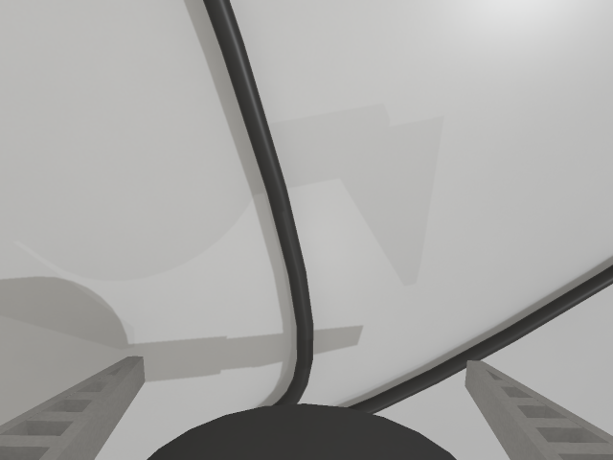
With the spot at pixel (425, 91) set to zero depth, the spot at pixel (385, 412) sits at 5.2 cm.
With the spot at pixel (12, 405) set to zero depth, the spot at pixel (592, 204) sits at 2.1 cm.
With the spot at pixel (472, 117) set to zero depth, the spot at pixel (168, 434) sits at 2.3 cm.
The straight-line distance between the spot at pixel (168, 434) and the spot at pixel (592, 204) is 17.6 cm.
The camera's distance to the spot at pixel (365, 210) comes out to 12.8 cm.
The 3D distance between the spot at pixel (425, 91) and the spot at pixel (365, 210) comes to 3.9 cm.
